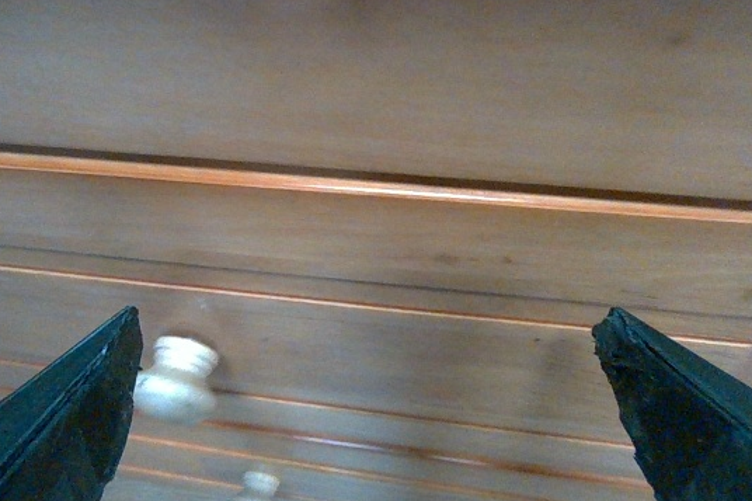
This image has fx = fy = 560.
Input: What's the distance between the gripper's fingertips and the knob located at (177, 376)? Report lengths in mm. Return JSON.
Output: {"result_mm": 56}
